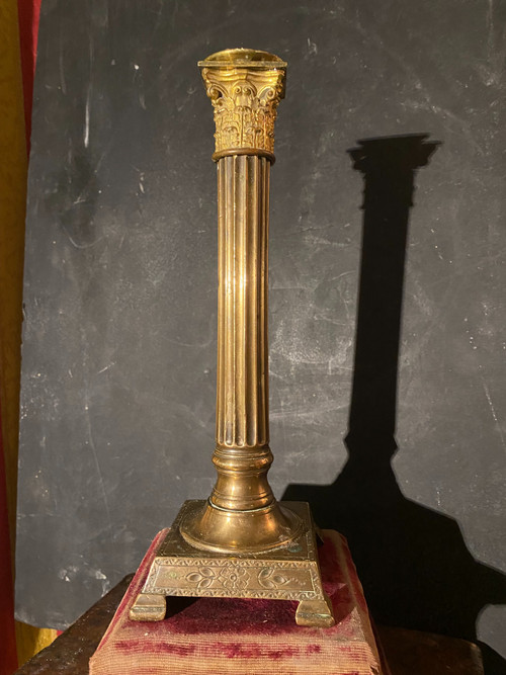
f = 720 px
Query: Check whether the distance from the camera to the column base at pixel (237,573) is below 22 inches. True or false?
Result: true
Query: Estimate the real-world distance between the column base at pixel (237,573) and the corinthian column candlestick at pixel (244,453).
Result: 3.0 inches
Query: how far is it the spot at pixel (497,124) to the corinthian capital at pixel (244,99)
Result: 8.2 inches
Query: How far does the spot at pixel (124,32) sit from the spot at pixel (494,74)?
Result: 12.1 inches
Query: Find the depth of the corinthian capital.
Result: 18.1 inches
Query: Along the viewing direction, how far away is the corinthian column candlestick at pixel (244,453)?
Result: 18.6 inches
Query: How far away from the viewer does the spot at pixel (497,124) sit?
Result: 21.4 inches
